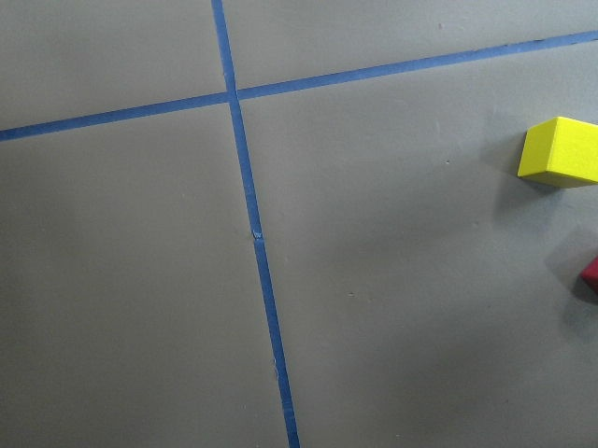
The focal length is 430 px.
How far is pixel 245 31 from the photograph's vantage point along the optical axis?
1.344 ft

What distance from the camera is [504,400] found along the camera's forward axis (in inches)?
16.21

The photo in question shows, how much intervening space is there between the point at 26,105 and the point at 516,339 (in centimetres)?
51.1

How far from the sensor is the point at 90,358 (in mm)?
404

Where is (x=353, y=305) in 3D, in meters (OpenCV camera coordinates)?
(0.051, 0.075, 0.410)

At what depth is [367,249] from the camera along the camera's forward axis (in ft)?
1.346

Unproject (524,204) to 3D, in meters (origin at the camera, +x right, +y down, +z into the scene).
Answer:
(0.214, -0.021, 0.413)

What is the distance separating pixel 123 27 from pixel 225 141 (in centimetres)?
14.4

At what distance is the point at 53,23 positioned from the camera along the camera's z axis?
1.332 feet

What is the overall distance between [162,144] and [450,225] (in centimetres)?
28.3

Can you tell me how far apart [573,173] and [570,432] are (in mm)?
249

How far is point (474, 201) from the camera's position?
41.2cm

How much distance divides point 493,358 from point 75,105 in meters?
0.461

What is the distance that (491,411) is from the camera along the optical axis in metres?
0.411

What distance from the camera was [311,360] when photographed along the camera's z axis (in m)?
0.409

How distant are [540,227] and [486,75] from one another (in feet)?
0.505

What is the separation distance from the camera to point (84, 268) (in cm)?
40.5

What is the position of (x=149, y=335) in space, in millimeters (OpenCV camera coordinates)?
(-140, 102, 406)
